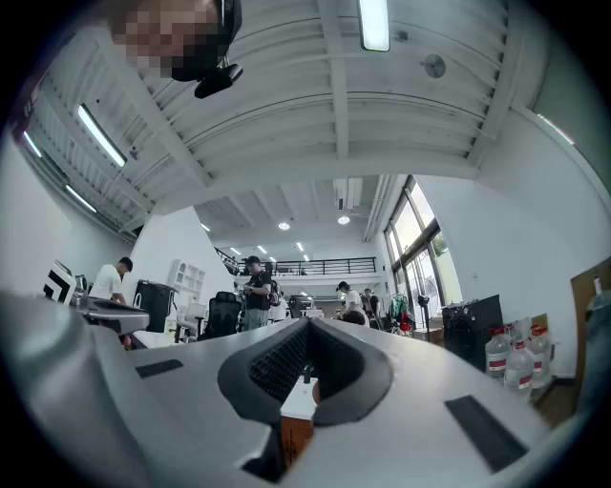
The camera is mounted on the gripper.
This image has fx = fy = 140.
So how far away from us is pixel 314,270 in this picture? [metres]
7.528 m.
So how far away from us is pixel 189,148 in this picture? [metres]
1.378 m.
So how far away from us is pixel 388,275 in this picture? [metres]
5.657 m.
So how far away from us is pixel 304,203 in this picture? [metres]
6.997 m.
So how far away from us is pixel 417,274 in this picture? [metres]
3.776 m.
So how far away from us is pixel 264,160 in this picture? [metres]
1.712 m.
